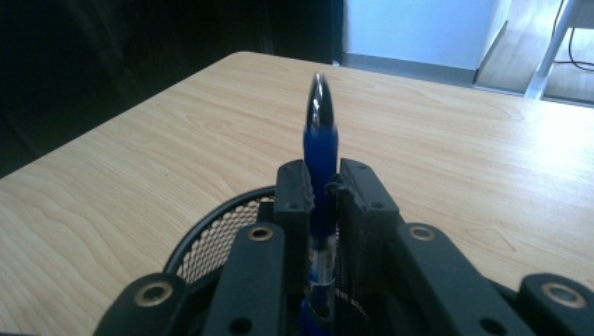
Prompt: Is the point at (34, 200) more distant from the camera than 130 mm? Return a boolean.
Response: True

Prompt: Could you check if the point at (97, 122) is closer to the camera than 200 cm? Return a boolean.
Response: True

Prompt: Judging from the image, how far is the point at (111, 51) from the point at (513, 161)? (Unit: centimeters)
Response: roughly 115.4 cm

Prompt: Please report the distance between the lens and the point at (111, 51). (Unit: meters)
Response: About 1.002 m from the camera.

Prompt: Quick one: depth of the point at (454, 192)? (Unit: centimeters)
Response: Maybe 25.0 cm.

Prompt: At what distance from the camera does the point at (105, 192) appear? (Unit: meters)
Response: It's roughly 0.307 m from the lens.

